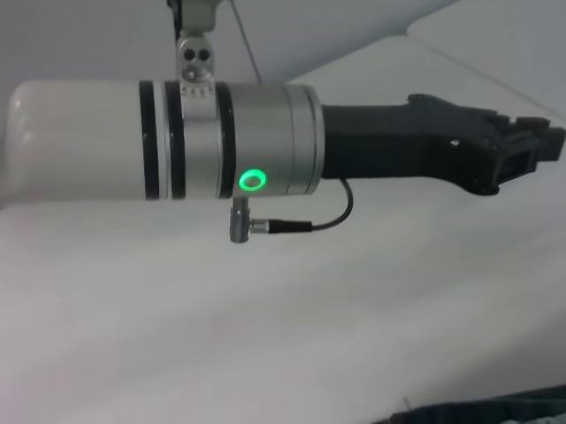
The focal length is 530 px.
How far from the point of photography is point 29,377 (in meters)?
0.432

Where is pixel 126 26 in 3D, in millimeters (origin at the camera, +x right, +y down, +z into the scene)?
(-178, -205, 593)

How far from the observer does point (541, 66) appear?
1.821 feet

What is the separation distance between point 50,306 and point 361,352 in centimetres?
29.1

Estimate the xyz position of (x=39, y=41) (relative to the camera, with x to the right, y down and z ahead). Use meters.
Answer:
(-0.262, -0.181, 0.571)

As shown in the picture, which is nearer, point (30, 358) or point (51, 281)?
point (30, 358)

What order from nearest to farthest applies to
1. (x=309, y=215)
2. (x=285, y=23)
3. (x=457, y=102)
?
(x=309, y=215), (x=457, y=102), (x=285, y=23)

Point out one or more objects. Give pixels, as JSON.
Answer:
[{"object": "shorts", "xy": [477, 413]}]

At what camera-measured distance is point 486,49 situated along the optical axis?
60.9 cm

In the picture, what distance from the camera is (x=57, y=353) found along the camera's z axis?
0.444 m

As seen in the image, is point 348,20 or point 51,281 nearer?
point 51,281

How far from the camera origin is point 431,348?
35.5 cm

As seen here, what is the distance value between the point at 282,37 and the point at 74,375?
1.483 ft

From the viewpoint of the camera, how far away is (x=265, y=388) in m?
0.367

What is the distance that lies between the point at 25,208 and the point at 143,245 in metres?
0.201

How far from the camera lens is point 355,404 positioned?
13.43 inches

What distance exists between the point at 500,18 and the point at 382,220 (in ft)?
1.169

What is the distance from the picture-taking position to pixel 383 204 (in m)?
0.469
